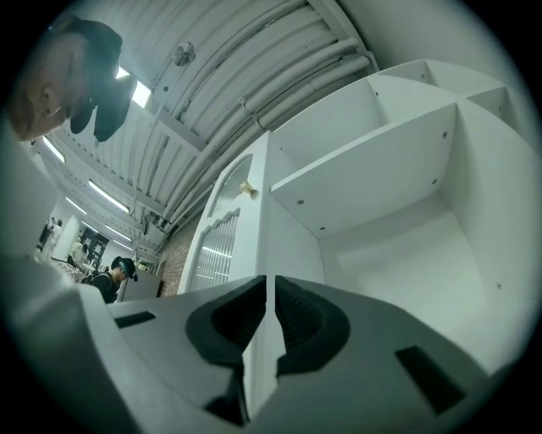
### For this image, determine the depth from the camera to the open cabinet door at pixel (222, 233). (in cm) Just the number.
26.9

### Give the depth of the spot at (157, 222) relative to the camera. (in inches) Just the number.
94.5

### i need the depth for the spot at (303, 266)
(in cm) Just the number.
23.5

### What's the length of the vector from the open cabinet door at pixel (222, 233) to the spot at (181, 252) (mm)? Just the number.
1658

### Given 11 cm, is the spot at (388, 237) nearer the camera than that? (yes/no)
No.

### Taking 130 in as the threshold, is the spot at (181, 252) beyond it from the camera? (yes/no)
No.

